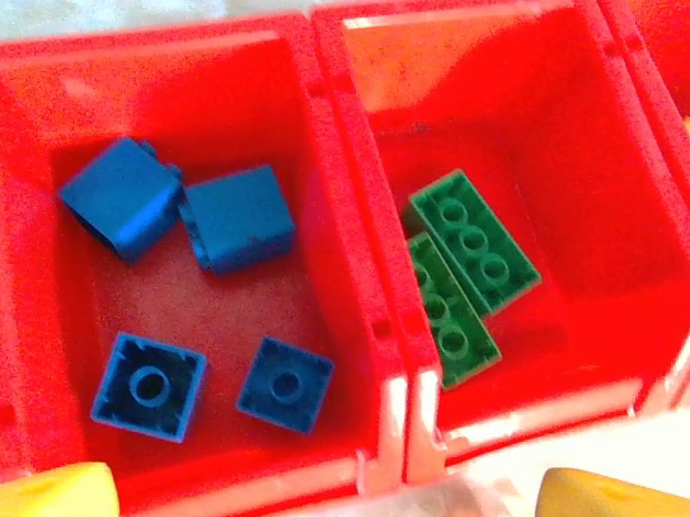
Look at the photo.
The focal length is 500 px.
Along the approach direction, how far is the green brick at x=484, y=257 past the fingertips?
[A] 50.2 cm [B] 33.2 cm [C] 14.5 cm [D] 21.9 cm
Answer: [C] 14.5 cm
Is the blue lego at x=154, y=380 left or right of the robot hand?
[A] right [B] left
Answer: [B] left
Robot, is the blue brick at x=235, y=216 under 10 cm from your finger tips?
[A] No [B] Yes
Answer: [A] No
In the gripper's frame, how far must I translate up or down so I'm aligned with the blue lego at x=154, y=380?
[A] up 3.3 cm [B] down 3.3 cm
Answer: [B] down 3.3 cm
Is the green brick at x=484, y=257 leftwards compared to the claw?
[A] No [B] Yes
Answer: [A] No
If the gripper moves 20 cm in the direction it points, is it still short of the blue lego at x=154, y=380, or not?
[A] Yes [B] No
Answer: [B] No
